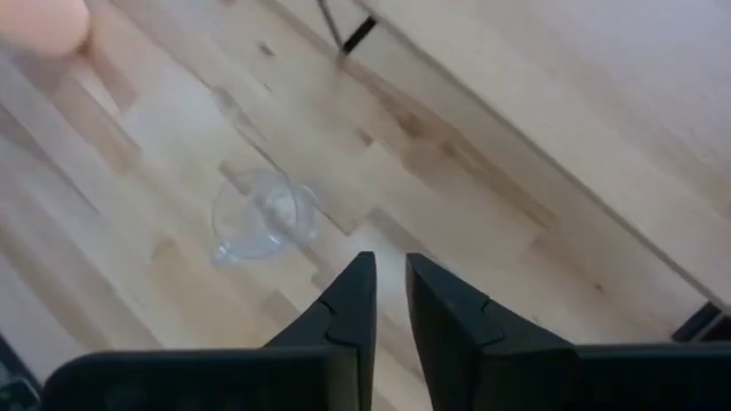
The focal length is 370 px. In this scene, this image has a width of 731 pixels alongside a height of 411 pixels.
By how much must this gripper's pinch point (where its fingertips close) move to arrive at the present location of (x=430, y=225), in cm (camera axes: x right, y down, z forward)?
(5.2, 0.1, 24.5)

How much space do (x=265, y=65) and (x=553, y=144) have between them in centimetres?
30.5

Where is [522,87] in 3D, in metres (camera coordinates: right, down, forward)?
(0.088, -0.065, 0.206)

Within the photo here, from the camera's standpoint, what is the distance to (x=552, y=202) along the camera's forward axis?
0.34 metres

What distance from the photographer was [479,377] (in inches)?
2.43

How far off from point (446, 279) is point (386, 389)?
1.007 feet

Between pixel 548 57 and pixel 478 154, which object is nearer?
pixel 548 57

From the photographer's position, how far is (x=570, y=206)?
334 millimetres

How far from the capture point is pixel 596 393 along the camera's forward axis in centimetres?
3.7

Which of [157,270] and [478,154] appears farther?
[157,270]

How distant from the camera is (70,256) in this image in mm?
419

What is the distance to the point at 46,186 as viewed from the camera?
43.1 cm

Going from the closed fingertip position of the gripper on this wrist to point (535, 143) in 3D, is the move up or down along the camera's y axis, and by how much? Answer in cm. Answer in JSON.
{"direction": "up", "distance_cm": 5.2}

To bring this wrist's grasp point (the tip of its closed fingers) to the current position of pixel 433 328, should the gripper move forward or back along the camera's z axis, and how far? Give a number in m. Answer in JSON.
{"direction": "back", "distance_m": 0.026}

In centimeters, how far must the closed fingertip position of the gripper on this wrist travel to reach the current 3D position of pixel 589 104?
16.1

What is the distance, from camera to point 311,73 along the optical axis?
0.38 m

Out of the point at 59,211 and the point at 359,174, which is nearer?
the point at 359,174

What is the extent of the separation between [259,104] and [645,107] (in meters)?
0.33

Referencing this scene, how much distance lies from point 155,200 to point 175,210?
2.7 cm

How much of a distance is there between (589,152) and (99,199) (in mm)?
473

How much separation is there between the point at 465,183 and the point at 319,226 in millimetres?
148

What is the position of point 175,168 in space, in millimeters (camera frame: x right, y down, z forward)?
(-205, -39, 404)

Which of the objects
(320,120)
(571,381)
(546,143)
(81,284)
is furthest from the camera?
(81,284)

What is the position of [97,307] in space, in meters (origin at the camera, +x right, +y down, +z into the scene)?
(-0.295, 0.114, 0.409)

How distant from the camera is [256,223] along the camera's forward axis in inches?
15.11

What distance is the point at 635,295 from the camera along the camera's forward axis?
0.32 metres

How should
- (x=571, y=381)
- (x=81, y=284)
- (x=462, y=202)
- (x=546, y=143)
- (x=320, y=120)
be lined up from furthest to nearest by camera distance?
(x=81, y=284), (x=320, y=120), (x=462, y=202), (x=546, y=143), (x=571, y=381)
